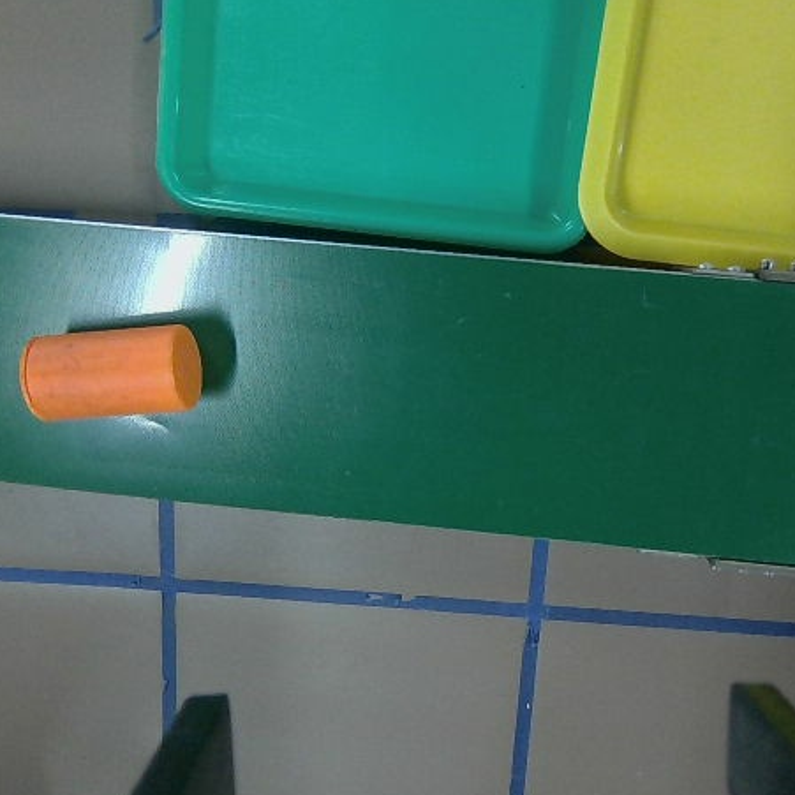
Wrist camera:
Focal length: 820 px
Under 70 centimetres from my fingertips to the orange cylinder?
Yes.

